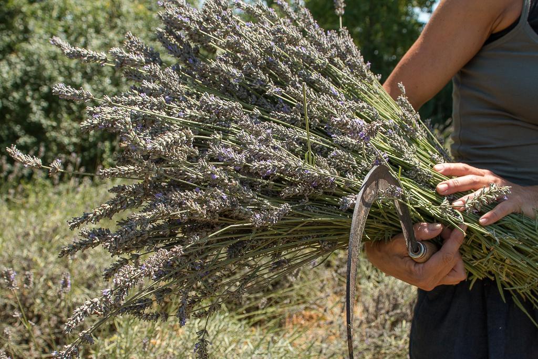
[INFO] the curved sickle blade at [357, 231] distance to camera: 0.84 m
